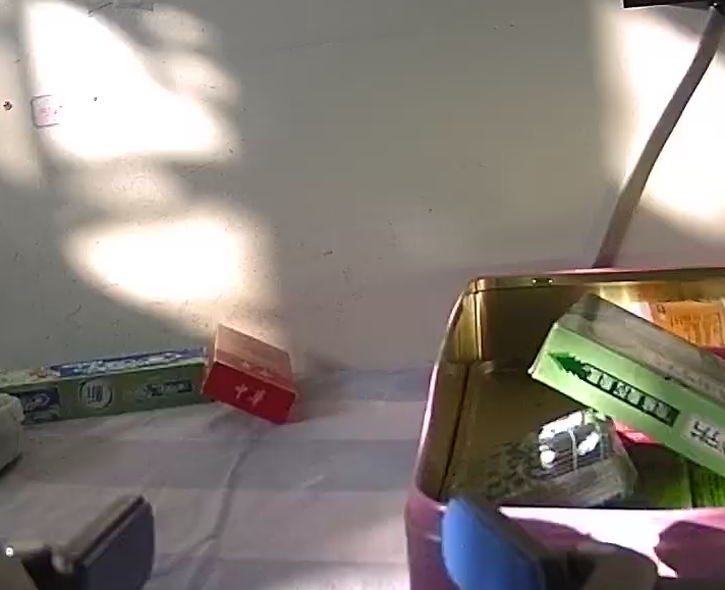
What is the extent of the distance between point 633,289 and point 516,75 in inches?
6.42

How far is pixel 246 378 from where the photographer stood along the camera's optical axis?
1.504 ft

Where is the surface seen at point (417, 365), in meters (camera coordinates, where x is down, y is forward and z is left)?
(0.051, 0.557, -0.041)

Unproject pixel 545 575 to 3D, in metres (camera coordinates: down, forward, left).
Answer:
(0.037, 0.095, -0.025)

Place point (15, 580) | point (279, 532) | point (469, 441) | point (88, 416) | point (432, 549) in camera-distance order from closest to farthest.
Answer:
point (15, 580), point (432, 549), point (279, 532), point (469, 441), point (88, 416)

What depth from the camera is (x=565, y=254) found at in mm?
524

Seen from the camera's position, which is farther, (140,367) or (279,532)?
(140,367)

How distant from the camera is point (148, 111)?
20.72 inches

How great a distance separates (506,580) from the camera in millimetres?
105

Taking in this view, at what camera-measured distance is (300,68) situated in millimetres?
507

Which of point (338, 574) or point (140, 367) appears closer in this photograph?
point (338, 574)

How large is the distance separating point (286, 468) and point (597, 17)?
0.353 m

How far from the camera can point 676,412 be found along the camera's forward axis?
29.1 centimetres

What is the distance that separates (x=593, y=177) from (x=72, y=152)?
0.381m

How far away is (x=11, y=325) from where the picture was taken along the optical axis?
592mm

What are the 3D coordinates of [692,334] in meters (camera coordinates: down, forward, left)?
(0.022, 0.437, -0.204)

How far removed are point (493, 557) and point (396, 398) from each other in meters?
0.381

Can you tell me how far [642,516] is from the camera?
0.650 ft

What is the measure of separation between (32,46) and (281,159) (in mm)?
216

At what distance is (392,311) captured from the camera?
1.803ft

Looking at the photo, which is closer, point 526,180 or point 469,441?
point 469,441

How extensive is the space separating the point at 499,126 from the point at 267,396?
23.7 cm

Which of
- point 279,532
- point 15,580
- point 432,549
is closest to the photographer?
point 15,580
